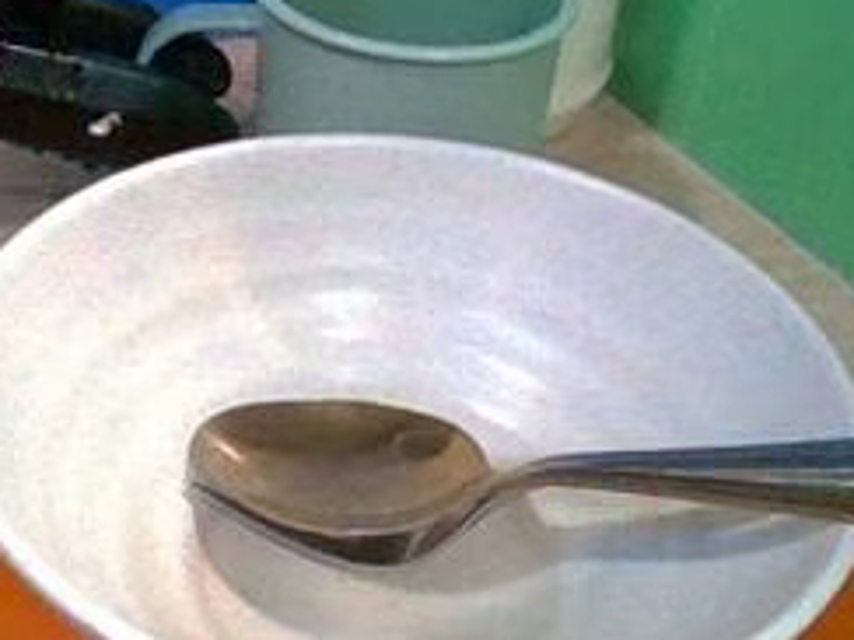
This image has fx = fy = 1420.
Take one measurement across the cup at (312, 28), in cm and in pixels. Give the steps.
Actual span ≈ 10.5 cm
Edges: (164, 20), (558, 43)
Span in the image = √((558 - 164)² + (43 - 20)²) = 395 px
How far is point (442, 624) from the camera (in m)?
0.276
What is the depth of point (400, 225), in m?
0.316
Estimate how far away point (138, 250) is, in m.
0.300
